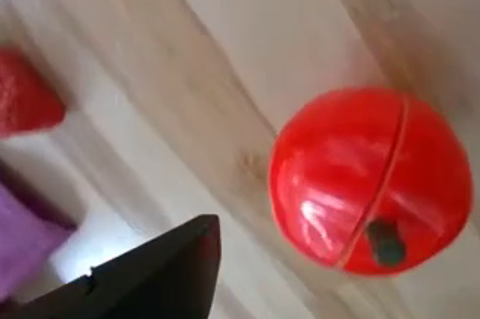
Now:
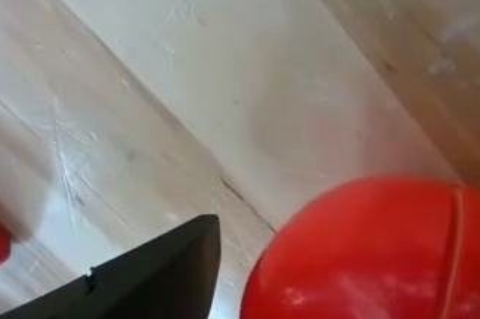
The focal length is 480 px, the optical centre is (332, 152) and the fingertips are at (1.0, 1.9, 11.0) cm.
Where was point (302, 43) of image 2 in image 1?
out of view
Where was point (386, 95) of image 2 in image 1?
[352, 30]
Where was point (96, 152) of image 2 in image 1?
[143, 46]
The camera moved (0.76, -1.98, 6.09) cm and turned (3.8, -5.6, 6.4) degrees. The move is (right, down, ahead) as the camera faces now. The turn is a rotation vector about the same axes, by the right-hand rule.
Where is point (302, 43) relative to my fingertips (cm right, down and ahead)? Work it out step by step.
Same point in image 1: out of view, so can't triangulate
Depth by eye ≈ 11.2 cm
Right of the camera = (x - centre x) * depth / focal length = (302 - 332) * 11.2 / 480 = -0.7 cm
Down from the camera = (y - centre y) * depth / focal length = (43 - 152) * 11.2 / 480 = -2.5 cm
Offset = (right, down, depth) - fingertips = (-0.7, -2.5, 11.2) - (1.0, 1.9, 11.0) = (-1.7, -4.4, 0.2) cm
Between the fingers? no
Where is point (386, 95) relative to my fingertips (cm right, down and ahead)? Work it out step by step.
Same point in image 1: (352, 30)
Lens distortion: small
Without the rotation = (352, 30) rotated by (-3.8, 5.6, -6.4) degrees = (387, 59)
Shift in y = 59 - 95 = -36 px
Pixels from centre = 59 - 152 = -93 px
Depth = (focal length * move down - pixels from centre * move ahead) / shift = (480 * (-1.98) - (-93) * 6.09) / (-36) = (-950.4 - (-566.37)) / (-36) = -384.03 / (-36) = 10.7 cm
Right of the camera = (x - centre x) * depth / focal length = (386 - 332) * 10.7 / 480 = 1.2 cm
Down from the camera = (y - centre y) * depth / focal length = (95 - 152) * 10.7 / 480 = -1.3 cm
Offset = (right, down, depth) - fingertips = (1.2, -1.3, 10.7) - (1.0, 1.9, 11.0) = (0.2, -3.2, -0.3) cm
Between the fingers? no
